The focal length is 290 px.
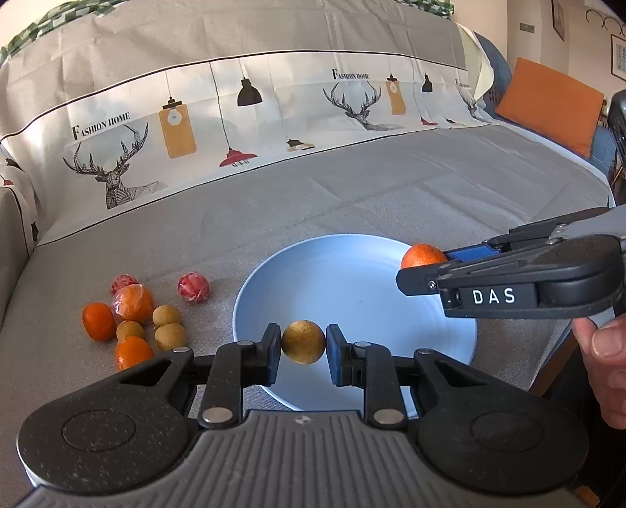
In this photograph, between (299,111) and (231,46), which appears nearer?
(231,46)

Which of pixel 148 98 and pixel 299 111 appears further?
pixel 299 111

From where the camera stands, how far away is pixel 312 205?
1.321 feet

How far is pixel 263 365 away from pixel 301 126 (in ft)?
2.095

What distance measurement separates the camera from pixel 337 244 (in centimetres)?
29.9

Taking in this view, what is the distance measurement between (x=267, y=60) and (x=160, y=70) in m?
0.239

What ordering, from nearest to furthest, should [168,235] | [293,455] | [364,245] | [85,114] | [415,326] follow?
[293,455] → [415,326] → [364,245] → [168,235] → [85,114]

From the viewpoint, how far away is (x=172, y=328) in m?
0.221

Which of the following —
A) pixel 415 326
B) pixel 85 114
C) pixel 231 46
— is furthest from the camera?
pixel 231 46

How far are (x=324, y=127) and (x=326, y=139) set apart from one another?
66 millimetres

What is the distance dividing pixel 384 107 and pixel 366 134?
0.163 metres

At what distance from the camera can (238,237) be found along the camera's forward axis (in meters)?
0.355

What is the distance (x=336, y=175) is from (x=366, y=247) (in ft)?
0.726

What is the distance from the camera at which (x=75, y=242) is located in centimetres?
36.2

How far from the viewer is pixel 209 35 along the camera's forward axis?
1.499 ft

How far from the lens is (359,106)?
0.691m

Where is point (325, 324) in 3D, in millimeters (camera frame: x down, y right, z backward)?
(54, 17, -246)

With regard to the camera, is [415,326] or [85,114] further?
[85,114]

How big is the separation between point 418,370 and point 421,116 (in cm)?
92.4

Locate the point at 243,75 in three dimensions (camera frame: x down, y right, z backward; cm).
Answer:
(-40.1, -13.4, -52.9)

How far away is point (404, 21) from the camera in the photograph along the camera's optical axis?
663mm

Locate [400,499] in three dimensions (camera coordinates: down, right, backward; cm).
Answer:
(4.1, 1.6, -3.6)

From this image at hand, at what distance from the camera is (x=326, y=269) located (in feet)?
0.958
